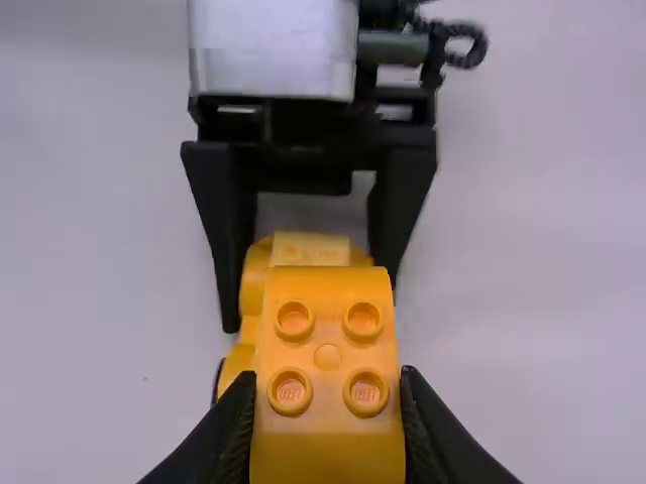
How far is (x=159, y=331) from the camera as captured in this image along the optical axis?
0.599 feet

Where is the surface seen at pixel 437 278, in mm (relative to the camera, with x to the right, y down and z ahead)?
(60, 17, 211)

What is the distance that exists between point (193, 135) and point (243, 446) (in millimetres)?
220

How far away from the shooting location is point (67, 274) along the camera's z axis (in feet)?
0.635

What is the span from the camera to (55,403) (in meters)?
0.162

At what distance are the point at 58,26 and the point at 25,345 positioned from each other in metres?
0.262

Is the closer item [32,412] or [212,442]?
[212,442]

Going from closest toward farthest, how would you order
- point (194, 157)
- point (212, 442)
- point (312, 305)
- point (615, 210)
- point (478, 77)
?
point (212, 442) < point (312, 305) < point (194, 157) < point (615, 210) < point (478, 77)

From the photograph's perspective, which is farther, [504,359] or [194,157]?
[504,359]

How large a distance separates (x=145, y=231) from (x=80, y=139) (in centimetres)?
8.6

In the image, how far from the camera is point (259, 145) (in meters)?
0.157

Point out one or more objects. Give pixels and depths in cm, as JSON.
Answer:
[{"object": "yellow-orange four-stud block", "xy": [328, 353], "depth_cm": 9.0}]

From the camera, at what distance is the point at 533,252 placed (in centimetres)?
22.6

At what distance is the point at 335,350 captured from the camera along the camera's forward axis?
0.090 meters

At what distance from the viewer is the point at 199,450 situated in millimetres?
61

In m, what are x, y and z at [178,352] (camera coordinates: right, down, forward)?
(-0.066, 0.048, 0.178)

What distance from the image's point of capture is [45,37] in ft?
0.967

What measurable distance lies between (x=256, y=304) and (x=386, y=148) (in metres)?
0.078
